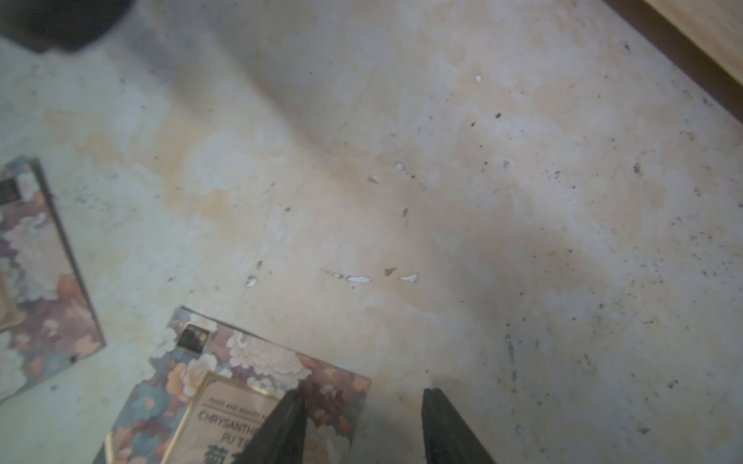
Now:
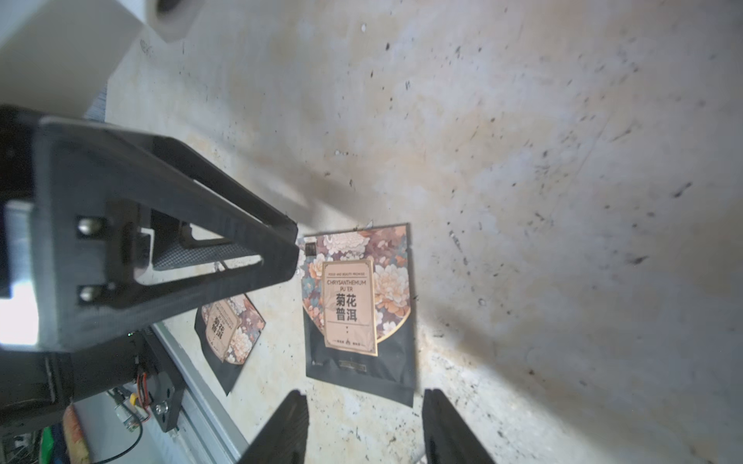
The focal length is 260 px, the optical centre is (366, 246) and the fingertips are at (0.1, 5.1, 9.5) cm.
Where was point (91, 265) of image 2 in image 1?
out of view
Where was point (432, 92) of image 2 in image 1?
[526, 188]
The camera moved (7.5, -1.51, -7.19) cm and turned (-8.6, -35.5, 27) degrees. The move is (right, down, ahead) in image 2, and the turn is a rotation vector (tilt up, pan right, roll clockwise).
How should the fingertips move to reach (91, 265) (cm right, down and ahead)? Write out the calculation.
In image 1: out of view, so can't triangulate
Depth by eye ≈ 8.0 cm
Right of the camera = (x - centre x) · depth / focal length = (91 - 366) · 8.0 / 260 = -8.5 cm
Down from the camera = (y - centre y) · depth / focal length = (265 - 246) · 8.0 / 260 = 0.6 cm
From the fingertips = (right, down, depth) - fingertips = (-8.5, 0.6, 8.0) - (0.1, 5.1, 9.5) = (-8.6, -4.5, -1.5) cm
Is that point where the fingertips would close? no
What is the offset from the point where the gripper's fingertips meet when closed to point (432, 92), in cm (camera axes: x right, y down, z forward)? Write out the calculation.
In image 1: (526, 188)
Lens distortion: small
Corrected for the turn = (526, 188) rotated by (8.6, 35.5, -27) degrees = (867, -166)
Shift in x = 867 - 432 = 435 px
Pixels from centre = 867 - 366 = 501 px
Depth = (focal length · move right - pixels from centre · move ahead) / shift = (260 · 7.5 - 501 · (-7.19)) / 435 = (1950 - (-3602.19)) / 435 = 5552.19 / 435 = 12.8 cm
Right of the camera ≈ 3.2 cm
Down from the camera ≈ -7.1 cm
From the fingertips = (right, down, depth) - fingertips = (3.2, -7.1, 12.8) - (0.1, 5.1, 9.5) = (3.1, -12.2, 3.3) cm
Is that point where the fingertips would close? no
